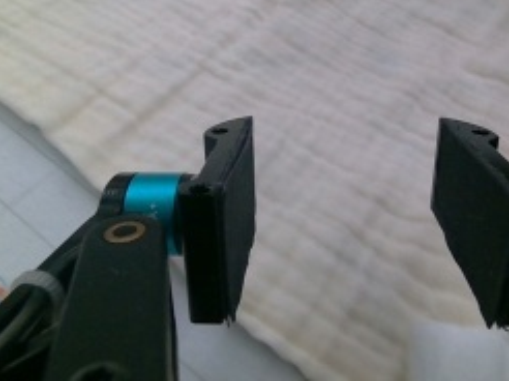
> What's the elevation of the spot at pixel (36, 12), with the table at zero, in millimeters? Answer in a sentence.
Its height is 0 mm.
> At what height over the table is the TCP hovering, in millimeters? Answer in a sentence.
The tips are 45 mm up.
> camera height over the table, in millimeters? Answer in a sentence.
The camera is at 138 mm.
